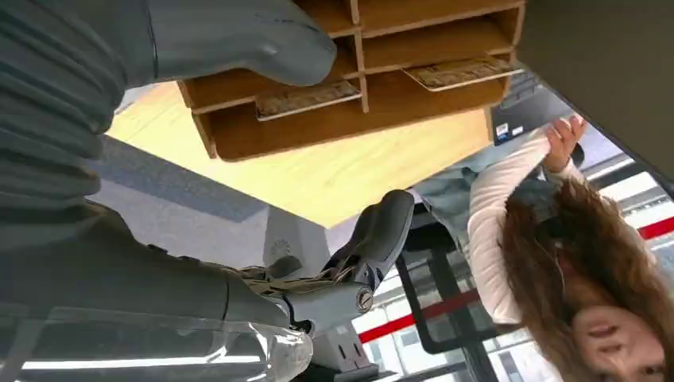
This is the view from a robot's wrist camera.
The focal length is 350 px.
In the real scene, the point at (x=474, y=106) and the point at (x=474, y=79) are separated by 38mm, point to point.
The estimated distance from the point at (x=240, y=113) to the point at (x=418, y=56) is 117mm.
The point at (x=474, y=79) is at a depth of 187mm.
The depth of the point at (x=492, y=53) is 215mm.
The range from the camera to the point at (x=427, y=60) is 210mm.
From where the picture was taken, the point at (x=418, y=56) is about 210mm away.
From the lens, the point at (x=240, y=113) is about 221mm away.
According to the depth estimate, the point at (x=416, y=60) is 209mm from the camera.
